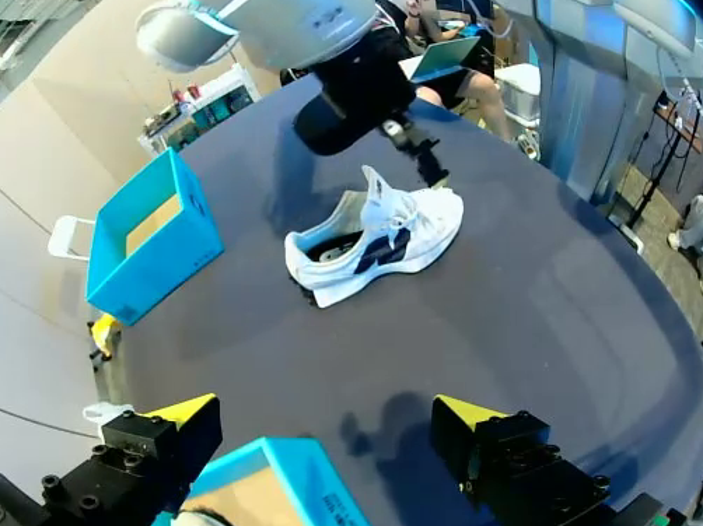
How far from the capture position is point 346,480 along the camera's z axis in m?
0.308

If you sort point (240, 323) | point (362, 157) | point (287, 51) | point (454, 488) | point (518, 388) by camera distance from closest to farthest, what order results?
point (287, 51)
point (454, 488)
point (518, 388)
point (240, 323)
point (362, 157)

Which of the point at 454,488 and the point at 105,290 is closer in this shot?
the point at 454,488

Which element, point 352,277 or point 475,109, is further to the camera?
point 475,109

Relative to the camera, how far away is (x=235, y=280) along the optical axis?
0.526 meters

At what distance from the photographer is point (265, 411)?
381mm

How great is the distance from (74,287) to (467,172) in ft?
8.750

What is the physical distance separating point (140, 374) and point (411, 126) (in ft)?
2.073

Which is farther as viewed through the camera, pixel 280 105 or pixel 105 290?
pixel 280 105

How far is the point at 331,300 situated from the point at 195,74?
2357mm

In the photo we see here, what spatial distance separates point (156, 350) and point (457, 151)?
2.462 feet

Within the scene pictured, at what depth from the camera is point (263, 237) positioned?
0.566 metres

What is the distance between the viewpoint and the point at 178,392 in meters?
0.424

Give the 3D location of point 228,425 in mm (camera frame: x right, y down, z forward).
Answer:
(-186, 250, 377)

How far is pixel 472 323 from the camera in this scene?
38.7 cm

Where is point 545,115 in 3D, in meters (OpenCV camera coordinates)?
(0.611, -0.472, 0.695)

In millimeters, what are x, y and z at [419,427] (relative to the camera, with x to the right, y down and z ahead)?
(91, 207, 329)

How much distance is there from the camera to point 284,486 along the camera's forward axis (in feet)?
0.664

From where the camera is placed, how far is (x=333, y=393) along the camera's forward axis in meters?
0.378

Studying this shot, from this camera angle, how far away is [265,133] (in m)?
0.805

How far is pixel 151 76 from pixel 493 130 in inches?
95.57

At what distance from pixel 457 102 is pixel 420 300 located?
138.9 cm

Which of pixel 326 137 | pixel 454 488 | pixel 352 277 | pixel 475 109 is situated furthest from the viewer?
pixel 475 109
